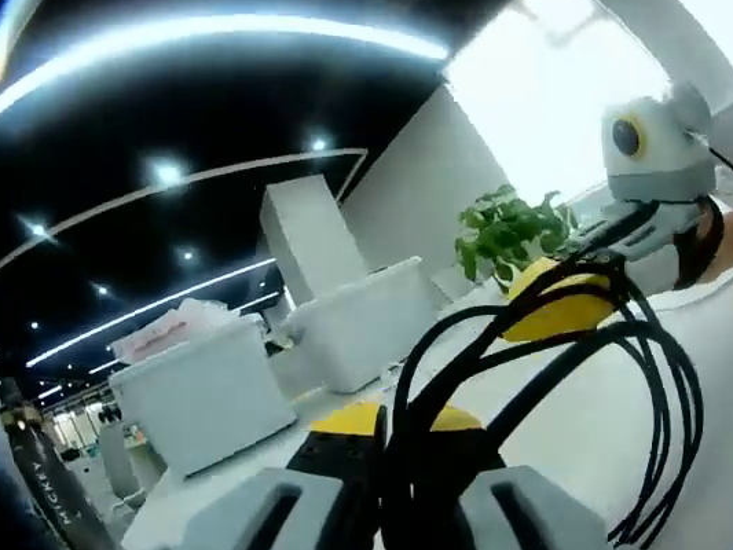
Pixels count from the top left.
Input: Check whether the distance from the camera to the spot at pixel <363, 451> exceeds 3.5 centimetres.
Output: yes
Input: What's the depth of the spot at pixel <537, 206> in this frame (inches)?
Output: Its depth is about 31.4 inches.
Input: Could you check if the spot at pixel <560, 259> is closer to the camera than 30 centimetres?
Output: yes
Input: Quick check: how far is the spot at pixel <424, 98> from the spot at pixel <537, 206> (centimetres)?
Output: Just about 280.3 centimetres.
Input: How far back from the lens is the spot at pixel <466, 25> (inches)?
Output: Approximately 76.1 inches.
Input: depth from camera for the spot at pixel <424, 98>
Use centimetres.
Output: The camera is 289.9 centimetres from the spot at pixel <424, 98>.
